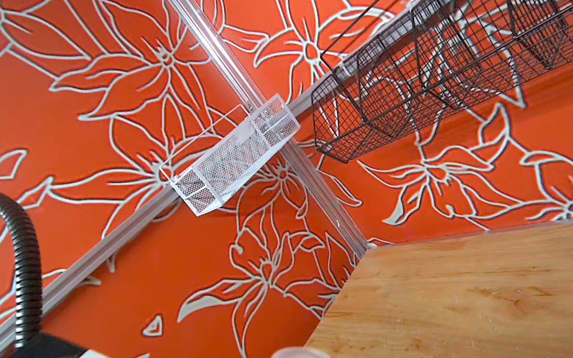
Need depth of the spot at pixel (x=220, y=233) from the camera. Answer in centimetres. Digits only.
80.3

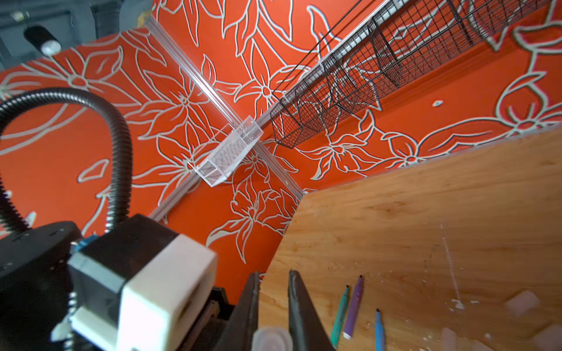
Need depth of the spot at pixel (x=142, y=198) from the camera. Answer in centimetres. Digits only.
61.7

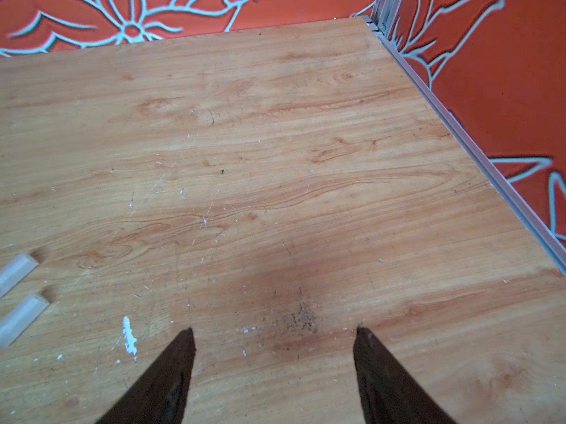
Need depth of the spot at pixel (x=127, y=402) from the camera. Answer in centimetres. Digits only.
6.0

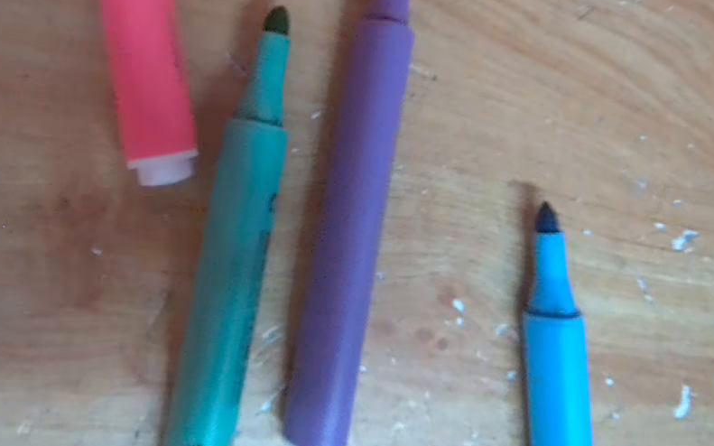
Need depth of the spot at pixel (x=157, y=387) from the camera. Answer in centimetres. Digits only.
14.3

